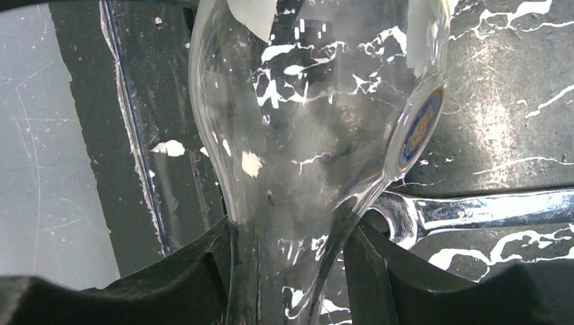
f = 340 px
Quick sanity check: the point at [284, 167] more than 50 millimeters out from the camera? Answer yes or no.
yes
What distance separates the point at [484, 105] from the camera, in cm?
Roughly 18 centimeters from the viewpoint.
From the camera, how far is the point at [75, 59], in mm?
That's 276 millimeters.
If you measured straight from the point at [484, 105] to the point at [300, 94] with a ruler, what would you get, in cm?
Looks like 13 centimeters.
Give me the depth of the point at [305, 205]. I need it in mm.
That's 102 millimeters.
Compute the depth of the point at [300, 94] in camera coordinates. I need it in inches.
Approximately 4 inches.
